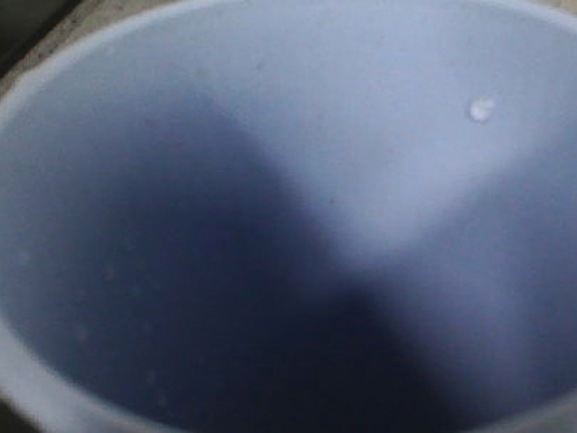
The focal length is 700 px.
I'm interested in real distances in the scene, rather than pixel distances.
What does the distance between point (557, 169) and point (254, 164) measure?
44 mm

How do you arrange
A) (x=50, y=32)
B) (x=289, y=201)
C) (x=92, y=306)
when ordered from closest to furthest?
(x=92, y=306) → (x=289, y=201) → (x=50, y=32)

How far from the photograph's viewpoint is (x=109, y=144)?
0.09 meters

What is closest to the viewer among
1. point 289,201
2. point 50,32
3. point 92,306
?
point 92,306

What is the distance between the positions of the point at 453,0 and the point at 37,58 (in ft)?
0.69

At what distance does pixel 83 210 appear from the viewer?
0.09 m

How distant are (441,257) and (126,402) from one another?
0.05m

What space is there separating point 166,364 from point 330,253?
0.03 m

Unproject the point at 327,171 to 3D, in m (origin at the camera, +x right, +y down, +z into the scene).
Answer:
(0.006, -0.007, 0.112)

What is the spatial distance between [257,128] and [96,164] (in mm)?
25

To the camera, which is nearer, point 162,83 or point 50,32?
point 162,83

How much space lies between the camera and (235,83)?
10.0 cm

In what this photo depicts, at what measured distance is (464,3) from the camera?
0.10 meters

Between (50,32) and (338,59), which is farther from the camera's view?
(50,32)

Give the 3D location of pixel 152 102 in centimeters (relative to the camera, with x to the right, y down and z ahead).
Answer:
(-1.8, -1.5, 9.4)

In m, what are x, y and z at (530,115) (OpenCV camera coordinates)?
(0.034, -0.014, 0.095)

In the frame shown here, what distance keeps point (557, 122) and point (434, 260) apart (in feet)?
0.11

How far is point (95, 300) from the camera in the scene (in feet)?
0.30

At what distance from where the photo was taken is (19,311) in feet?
0.24

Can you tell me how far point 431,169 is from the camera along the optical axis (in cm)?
10.9

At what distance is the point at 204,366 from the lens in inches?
3.94

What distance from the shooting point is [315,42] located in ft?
0.33

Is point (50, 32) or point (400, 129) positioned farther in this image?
point (50, 32)
